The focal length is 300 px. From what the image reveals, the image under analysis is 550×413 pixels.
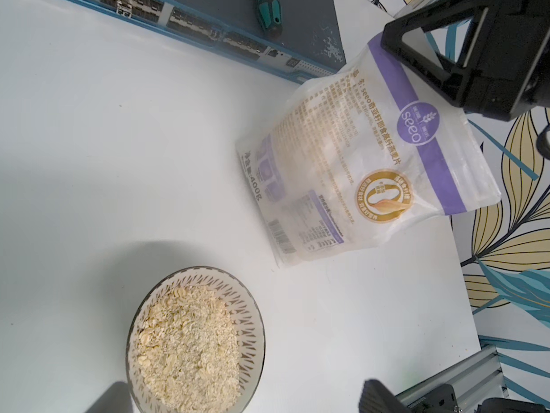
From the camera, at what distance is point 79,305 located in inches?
8.73

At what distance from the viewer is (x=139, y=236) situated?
0.27m

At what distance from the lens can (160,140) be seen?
305 mm

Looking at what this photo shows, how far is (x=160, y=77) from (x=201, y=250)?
0.602 ft

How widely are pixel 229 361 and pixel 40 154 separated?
0.23m

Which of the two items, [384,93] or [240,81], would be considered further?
[240,81]

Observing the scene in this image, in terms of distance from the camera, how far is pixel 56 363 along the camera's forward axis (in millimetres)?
203

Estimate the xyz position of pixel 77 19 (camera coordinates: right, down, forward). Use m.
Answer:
(-0.195, -0.171, 0.284)

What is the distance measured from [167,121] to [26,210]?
6.12 inches

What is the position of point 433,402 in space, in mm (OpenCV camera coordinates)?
(232, 271, 456)

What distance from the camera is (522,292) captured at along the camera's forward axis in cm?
62.0

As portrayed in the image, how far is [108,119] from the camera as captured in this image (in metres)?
0.28

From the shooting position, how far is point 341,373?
0.37 meters

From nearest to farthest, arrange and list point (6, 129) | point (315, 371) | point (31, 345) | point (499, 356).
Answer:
point (31, 345), point (6, 129), point (315, 371), point (499, 356)

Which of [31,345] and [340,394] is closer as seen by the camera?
[31,345]

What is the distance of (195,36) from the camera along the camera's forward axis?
0.35 meters

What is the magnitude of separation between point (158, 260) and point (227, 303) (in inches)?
2.96

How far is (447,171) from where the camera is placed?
9.50 inches

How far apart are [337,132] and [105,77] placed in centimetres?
22.9

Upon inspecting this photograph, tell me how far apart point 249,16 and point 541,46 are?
0.30 meters

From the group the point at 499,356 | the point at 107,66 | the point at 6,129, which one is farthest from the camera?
the point at 499,356

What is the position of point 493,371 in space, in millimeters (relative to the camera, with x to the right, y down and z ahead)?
(417, 300, 612)

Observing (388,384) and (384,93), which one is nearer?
(384,93)
